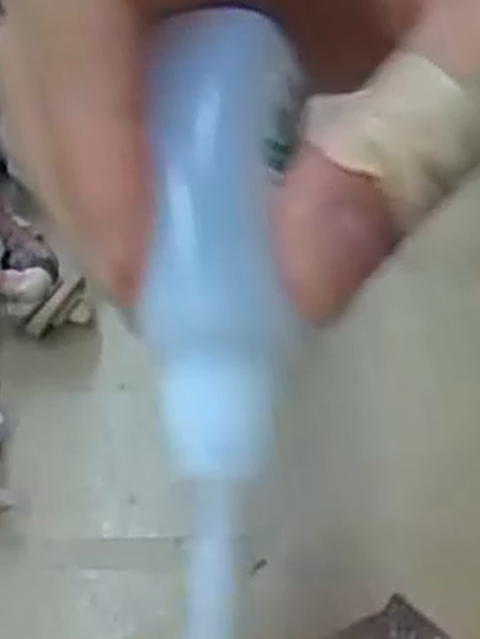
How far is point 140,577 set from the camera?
27.5cm

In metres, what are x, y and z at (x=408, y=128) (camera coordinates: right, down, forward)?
(0.023, -0.026, 0.151)

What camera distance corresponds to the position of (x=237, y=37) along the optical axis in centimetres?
15.7

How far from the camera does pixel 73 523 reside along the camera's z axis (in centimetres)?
28.7

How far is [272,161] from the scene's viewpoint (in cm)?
15.6

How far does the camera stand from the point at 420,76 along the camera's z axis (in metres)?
0.154

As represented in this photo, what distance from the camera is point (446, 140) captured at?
0.151m

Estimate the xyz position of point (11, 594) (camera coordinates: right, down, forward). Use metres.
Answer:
(-0.056, 0.068, 0.276)

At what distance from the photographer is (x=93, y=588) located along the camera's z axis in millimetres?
274

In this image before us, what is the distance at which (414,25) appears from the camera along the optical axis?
0.161 m

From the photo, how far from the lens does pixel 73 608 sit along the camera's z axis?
272mm
